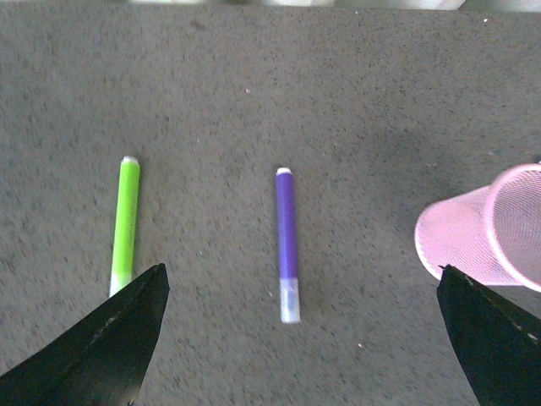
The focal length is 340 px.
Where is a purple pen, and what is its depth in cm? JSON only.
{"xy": [287, 227], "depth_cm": 29.0}
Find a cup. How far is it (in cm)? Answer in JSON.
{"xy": [472, 236], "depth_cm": 24.0}
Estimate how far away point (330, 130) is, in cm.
33.1
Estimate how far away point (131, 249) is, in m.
0.270
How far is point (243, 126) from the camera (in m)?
0.319
